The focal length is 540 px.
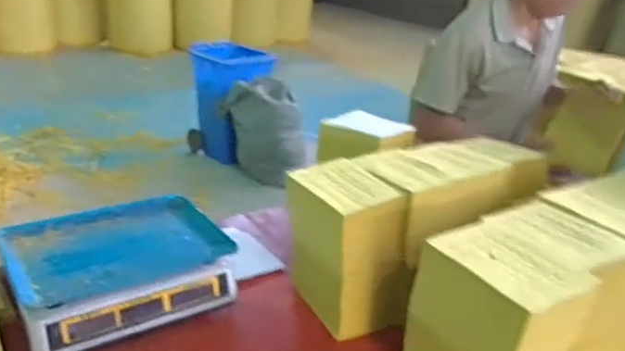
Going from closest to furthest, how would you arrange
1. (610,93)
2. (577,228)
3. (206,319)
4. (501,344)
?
(501,344)
(577,228)
(206,319)
(610,93)

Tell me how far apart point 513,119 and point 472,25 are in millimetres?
278

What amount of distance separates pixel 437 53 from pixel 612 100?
44.4 centimetres

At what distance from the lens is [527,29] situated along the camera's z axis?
57.26 inches

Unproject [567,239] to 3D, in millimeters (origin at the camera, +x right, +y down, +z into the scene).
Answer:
(323, 83, 712)

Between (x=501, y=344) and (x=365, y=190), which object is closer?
(x=501, y=344)

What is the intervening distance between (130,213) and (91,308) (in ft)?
0.769

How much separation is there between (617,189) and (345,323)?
47.5cm

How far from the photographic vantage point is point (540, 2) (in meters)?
1.415

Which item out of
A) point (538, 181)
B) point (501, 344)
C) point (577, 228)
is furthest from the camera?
point (538, 181)

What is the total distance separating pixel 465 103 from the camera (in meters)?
1.464

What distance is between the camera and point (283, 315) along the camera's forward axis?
885 millimetres

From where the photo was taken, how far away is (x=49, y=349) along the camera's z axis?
0.675 metres

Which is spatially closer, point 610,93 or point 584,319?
point 584,319

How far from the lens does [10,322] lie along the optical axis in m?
0.739

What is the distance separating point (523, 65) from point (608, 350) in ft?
2.986

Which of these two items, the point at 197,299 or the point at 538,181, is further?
the point at 538,181

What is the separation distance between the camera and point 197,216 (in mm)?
924

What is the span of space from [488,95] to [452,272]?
0.928 m

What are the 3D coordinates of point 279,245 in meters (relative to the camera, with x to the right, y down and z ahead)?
(-0.065, 0.138, 1.042)

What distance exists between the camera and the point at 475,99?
146.2 centimetres

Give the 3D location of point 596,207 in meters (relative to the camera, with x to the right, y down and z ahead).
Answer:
(0.403, 0.048, 0.803)

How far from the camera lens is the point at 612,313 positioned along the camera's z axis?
27.39 inches
